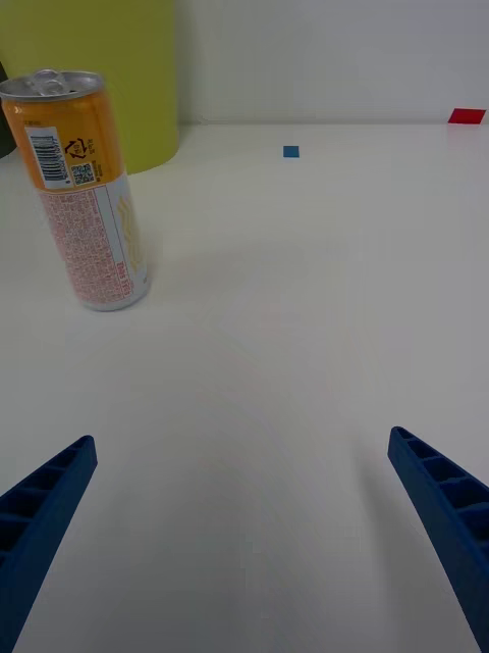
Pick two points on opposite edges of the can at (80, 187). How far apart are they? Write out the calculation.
Actual size ≈ 14.1 cm
Opposite edges: (45, 69), (117, 310)
Size in the image = √((117 − 45)² + (310 − 69)²) = 252 px
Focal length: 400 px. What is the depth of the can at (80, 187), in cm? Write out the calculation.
Distance = focal length × actual size / size in the image = 400 × 14.1 / 252 = 22.4 cm
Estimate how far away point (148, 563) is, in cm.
16.2
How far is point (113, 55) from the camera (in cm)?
35.9
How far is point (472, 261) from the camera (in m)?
0.313
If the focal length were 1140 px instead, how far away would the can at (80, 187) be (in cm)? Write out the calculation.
Distance = focal length × actual size / size in the image = 1140 × 14.1 / 252 = 63.8 cm
